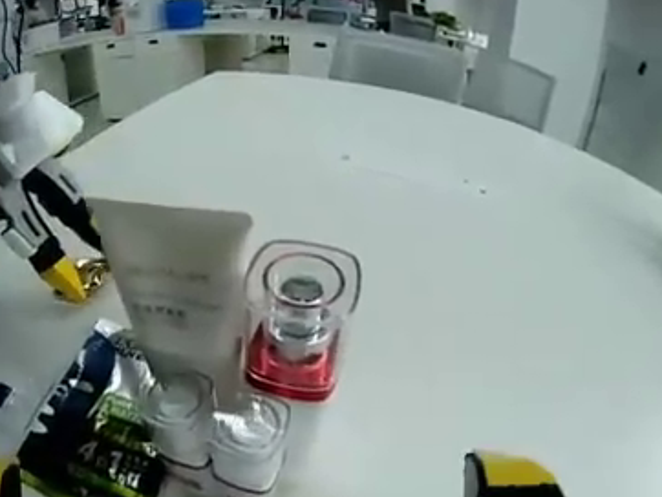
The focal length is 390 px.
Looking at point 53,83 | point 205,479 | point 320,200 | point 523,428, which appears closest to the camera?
point 205,479

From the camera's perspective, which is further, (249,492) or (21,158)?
(21,158)

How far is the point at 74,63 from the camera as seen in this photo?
274.8 cm

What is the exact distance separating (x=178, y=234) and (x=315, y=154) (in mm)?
507

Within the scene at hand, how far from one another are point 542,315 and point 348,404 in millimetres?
250

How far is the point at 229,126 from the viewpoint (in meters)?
0.672

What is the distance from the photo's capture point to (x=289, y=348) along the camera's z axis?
0.436 ft

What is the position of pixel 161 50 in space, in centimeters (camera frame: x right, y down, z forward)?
(-109.1, -144.4, 227.0)

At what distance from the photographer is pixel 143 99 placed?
8.221 ft

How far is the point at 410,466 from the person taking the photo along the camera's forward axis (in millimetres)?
231

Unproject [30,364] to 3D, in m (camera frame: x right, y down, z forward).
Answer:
(-0.247, 0.093, 0.237)

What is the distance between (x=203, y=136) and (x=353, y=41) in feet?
2.586

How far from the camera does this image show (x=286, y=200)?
1.566ft

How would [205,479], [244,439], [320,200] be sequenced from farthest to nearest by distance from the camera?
[320,200], [205,479], [244,439]

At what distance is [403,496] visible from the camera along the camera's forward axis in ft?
0.697

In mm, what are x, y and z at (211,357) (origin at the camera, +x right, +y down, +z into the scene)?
(-46, 42, 139)

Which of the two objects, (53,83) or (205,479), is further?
(53,83)

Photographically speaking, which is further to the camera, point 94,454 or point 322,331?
point 94,454

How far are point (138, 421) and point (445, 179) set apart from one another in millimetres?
533

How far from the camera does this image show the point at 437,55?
107.8 cm

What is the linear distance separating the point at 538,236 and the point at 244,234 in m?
0.506

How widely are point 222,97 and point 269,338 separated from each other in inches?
32.76

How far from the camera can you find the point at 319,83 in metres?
1.005
